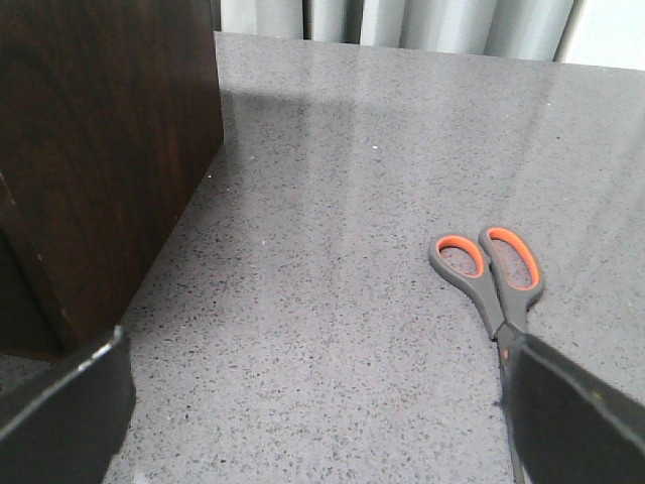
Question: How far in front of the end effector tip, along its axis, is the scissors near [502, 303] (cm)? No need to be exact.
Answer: Around 19 centimeters

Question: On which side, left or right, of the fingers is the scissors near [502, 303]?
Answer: Right

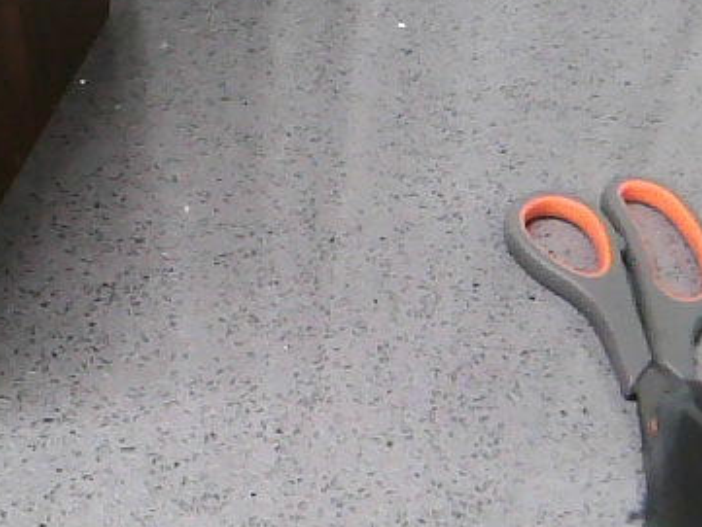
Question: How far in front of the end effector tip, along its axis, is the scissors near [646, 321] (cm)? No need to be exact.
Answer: Around 19 centimeters

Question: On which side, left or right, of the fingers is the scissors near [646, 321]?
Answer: Right

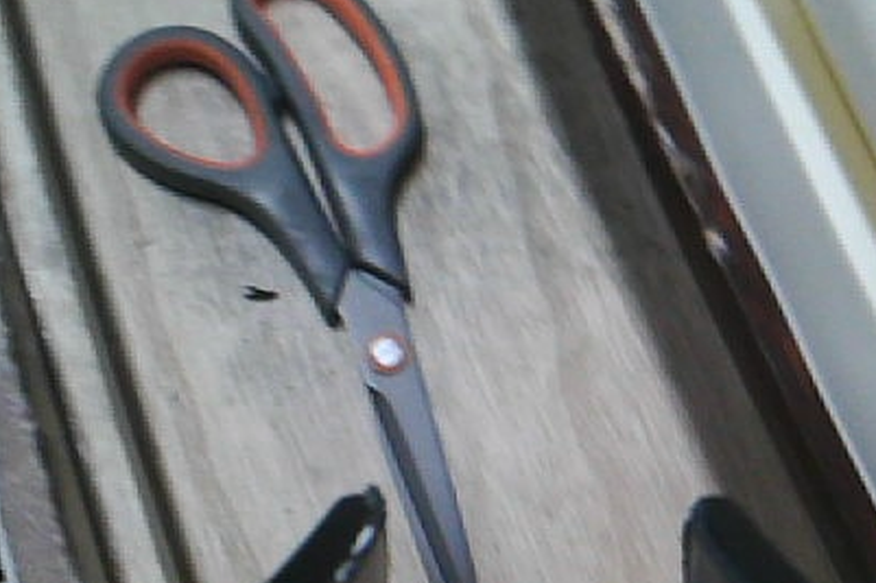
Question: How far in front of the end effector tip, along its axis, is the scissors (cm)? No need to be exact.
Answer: Around 16 centimeters

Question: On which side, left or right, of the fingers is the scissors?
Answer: Left

